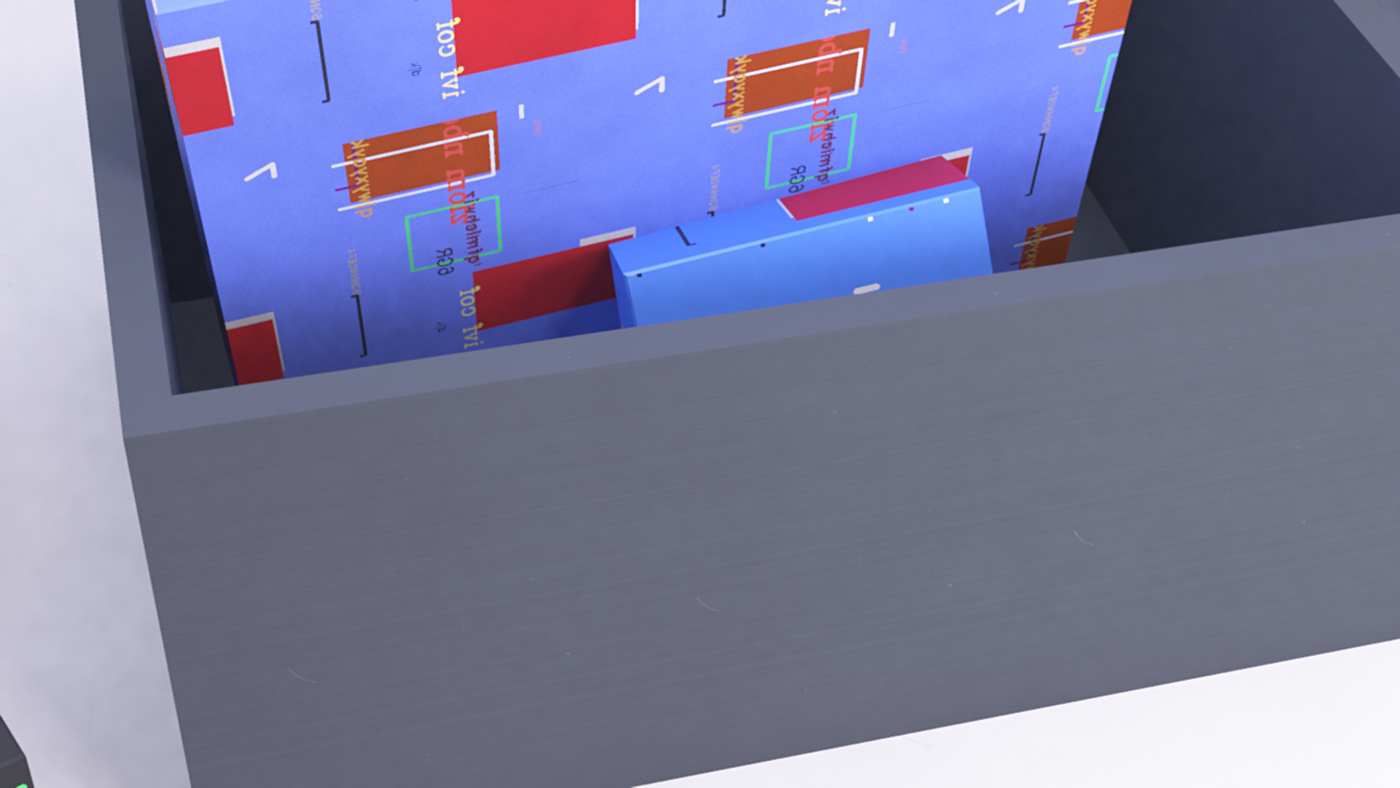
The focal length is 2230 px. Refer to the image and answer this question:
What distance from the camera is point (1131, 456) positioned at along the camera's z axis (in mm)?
617

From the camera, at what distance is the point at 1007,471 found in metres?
0.608

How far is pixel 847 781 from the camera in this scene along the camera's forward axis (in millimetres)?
664

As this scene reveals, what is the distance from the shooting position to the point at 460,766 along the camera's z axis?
2.072 feet

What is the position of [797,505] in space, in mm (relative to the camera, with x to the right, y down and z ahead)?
(26, 30, 595)

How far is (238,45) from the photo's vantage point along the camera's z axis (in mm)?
543

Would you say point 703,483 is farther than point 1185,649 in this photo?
No

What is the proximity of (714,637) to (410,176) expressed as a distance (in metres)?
0.153

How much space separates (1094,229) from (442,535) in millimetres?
377

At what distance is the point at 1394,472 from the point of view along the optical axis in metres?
0.653

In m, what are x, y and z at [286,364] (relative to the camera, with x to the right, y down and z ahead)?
(-0.120, -0.009, 0.645)

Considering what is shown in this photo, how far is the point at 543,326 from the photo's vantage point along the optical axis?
2.200 feet

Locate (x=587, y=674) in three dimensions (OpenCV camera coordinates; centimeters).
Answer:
(-3.1, 7.8, 61.9)

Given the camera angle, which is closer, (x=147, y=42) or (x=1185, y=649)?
(x=1185, y=649)

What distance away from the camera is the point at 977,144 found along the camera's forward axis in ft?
2.199

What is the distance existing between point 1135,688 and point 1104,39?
0.200 m

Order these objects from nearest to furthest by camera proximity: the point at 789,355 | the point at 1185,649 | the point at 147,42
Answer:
the point at 789,355
the point at 1185,649
the point at 147,42

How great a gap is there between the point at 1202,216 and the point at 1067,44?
159mm

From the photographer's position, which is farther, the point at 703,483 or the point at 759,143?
the point at 759,143

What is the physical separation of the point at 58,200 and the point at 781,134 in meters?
0.347

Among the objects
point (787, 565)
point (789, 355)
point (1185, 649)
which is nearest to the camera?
point (789, 355)

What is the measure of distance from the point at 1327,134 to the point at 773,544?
230 mm

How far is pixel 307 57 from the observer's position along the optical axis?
21.79 inches
